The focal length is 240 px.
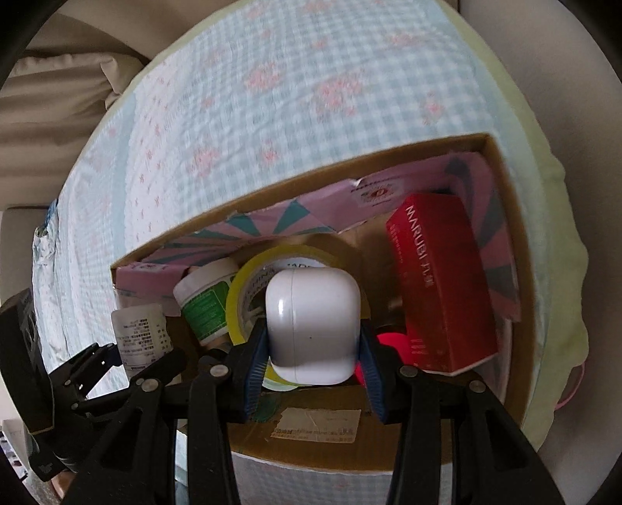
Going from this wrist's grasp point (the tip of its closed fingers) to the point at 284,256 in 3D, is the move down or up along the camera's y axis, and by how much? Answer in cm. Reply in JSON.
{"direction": "up", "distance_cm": 4.2}

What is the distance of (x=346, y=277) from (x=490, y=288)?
3.40 inches

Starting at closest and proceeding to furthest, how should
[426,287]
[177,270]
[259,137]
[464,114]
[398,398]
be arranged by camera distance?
[398,398] → [426,287] → [464,114] → [259,137] → [177,270]

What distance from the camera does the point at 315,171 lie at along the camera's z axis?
98 mm

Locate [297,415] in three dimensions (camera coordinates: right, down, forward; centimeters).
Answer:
(-1.2, 12.2, 16.4)

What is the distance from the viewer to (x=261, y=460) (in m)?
0.127

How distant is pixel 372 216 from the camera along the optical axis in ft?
0.541

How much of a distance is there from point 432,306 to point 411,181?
0.225ft

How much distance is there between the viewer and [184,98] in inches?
10.23

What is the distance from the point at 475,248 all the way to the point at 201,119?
12.95 inches

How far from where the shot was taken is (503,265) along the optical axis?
0.087 m

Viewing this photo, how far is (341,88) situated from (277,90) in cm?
7.3

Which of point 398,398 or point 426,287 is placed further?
point 426,287

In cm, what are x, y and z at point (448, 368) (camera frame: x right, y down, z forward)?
(7.1, 5.4, 10.2)

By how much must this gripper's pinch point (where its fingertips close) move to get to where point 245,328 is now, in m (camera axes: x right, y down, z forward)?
(-0.043, 0.004, 0.013)

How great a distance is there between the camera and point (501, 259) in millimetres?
88

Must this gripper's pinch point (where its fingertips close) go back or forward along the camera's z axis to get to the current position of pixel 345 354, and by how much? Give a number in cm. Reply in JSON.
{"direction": "back", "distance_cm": 2.8}

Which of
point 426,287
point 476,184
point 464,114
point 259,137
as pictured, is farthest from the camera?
point 259,137

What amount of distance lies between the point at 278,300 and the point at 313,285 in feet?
0.056

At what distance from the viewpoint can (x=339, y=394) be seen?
0.586ft

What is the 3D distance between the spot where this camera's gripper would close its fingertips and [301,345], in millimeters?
29

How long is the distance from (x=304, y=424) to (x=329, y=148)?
0.229 m

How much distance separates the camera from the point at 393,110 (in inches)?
6.63

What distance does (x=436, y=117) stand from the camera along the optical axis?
6.13 inches

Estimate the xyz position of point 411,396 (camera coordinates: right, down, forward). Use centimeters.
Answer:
(3.0, 4.0, 6.0)

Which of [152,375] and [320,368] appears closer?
[320,368]

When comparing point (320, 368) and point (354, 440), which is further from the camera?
point (354, 440)
